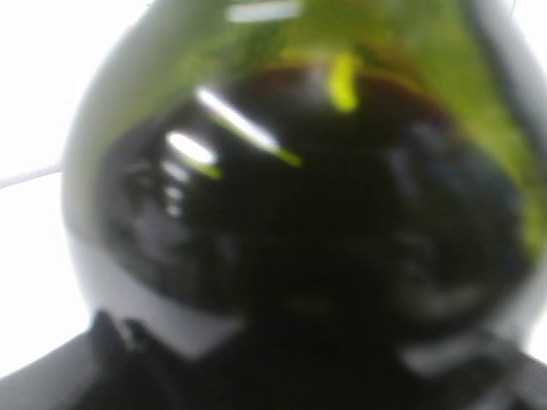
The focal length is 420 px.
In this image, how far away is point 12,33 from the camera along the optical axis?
0.330 metres

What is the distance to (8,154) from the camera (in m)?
0.352

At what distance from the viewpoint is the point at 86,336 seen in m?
0.087

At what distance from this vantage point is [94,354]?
81 mm

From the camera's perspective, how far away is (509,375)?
0.073 m

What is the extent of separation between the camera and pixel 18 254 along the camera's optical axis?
25.9 cm

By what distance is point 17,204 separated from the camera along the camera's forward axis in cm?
30.6

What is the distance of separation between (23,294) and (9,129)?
0.592ft

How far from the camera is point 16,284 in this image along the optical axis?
0.779ft

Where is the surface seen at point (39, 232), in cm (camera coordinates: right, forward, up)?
(-15.5, 27.8, -2.6)

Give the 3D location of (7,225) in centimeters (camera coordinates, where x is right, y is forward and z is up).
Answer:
(-18.0, 28.4, -2.2)

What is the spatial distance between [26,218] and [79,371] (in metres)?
0.257

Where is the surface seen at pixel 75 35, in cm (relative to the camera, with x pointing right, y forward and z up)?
(-16.9, 35.7, 13.3)

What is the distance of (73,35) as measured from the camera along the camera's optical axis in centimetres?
35.6
